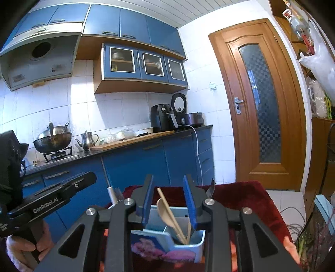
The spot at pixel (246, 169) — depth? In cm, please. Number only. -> 123.4
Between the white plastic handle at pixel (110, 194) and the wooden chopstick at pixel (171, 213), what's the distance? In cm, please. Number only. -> 13.6
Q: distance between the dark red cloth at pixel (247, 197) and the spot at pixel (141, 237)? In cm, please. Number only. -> 33.9
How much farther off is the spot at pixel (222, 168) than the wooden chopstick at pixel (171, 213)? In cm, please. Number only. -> 128.6
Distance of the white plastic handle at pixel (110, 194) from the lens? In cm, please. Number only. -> 24.5
